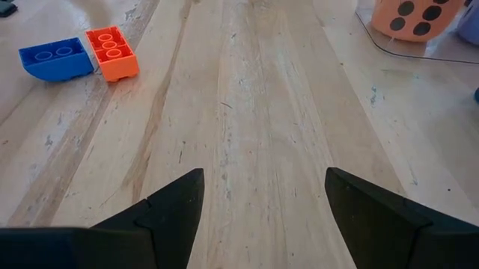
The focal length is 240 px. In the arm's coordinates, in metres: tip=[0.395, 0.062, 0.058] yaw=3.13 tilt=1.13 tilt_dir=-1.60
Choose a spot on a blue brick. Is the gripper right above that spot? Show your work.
Blue brick: at (55, 60)
Spot straight below the gripper: (253, 230)
Offset right in the image ~ -0.170 m
Offset up in the image ~ 0.129 m
Image right, in the arm's axes = (cos(yaw), sin(yaw)) = (cos(3.13), sin(3.13)) = (-1.000, 0.012)
Image up, in the arm's axes = (-sin(yaw), cos(yaw)) = (-0.012, -1.000)
Move = offset right * image right + offset up * image up = -0.170 * (-1.000, 0.012) + 0.129 * (-0.012, -1.000) = (0.168, -0.131) m
Goal = tip + move = (0.395, 0.062) + (0.168, -0.131) = (0.563, -0.069) m
Distance to move = sqrt(0.168**2 + (-0.131)**2) = 0.213 m
Lined up (within 0.02 m)? 0.213 >= 0.02, so no
